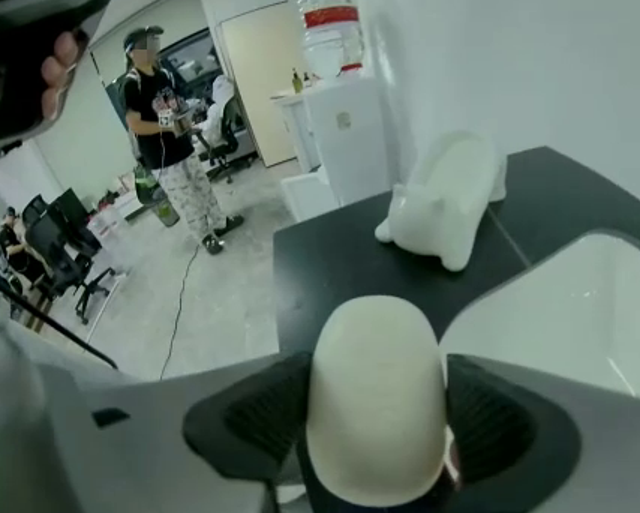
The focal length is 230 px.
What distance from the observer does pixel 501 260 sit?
156 millimetres

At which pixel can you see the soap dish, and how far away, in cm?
[445,210], 15.1 cm

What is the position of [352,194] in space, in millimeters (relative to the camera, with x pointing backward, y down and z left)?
(-1003, -285, -144)

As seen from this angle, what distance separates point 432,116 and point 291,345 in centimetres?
71.8

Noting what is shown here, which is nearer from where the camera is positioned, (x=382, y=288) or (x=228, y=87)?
(x=382, y=288)

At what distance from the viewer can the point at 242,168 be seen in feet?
9.90

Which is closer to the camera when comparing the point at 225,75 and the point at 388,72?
the point at 388,72

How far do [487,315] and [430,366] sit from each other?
0.310ft

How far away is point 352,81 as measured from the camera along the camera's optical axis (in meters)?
0.69

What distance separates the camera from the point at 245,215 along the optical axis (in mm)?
2093

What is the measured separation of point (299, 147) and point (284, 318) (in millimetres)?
1577

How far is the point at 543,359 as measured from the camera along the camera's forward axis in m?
0.10

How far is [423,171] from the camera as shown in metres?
0.19

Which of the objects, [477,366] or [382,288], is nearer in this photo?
[477,366]

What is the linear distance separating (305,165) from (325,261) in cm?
157.3

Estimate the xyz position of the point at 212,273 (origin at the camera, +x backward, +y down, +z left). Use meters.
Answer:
(-1.670, 0.130, 0.795)

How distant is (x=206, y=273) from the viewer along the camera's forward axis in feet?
5.54

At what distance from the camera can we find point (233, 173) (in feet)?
9.78
